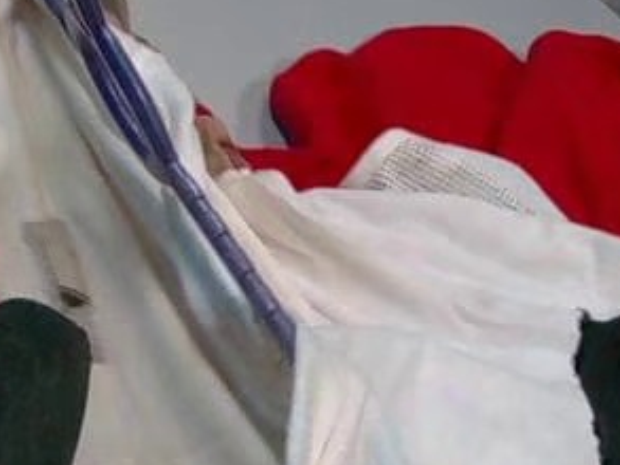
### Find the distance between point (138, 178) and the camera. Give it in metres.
About 0.237m from the camera.

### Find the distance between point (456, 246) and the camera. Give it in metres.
About 0.328m from the camera.

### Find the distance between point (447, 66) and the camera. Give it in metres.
About 0.502m from the camera.

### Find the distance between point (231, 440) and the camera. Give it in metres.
About 0.220m from the camera.

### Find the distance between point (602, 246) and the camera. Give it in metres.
About 0.357m from the camera.

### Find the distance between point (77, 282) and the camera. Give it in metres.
About 0.238m from the camera.

